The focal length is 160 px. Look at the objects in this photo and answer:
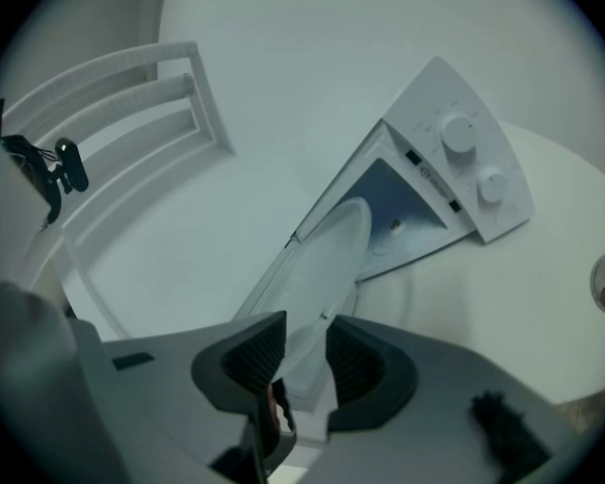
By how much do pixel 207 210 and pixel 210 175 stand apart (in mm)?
217

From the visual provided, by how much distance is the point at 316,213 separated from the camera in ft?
1.065

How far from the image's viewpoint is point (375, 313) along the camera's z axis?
12.65 inches

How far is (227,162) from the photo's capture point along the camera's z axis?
75.5 cm

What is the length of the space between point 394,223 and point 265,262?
47.4 centimetres

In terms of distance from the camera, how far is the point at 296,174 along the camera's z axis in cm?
71.4

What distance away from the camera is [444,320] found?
178mm

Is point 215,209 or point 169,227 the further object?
point 215,209

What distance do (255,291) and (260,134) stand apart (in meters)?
0.687

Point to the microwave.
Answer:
(470,161)

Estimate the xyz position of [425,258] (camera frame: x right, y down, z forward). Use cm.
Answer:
(25.4, 3.6, 27.3)

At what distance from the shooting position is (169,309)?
41.2 centimetres

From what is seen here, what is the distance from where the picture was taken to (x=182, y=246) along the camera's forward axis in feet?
1.679

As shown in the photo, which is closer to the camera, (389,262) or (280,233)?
(389,262)

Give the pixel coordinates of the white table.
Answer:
(514, 312)

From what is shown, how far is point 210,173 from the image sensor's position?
689 mm

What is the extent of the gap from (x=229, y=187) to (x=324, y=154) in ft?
1.532

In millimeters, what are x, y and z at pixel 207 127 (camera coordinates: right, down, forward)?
(-568, -668, 722)

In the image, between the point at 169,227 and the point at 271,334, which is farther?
the point at 169,227
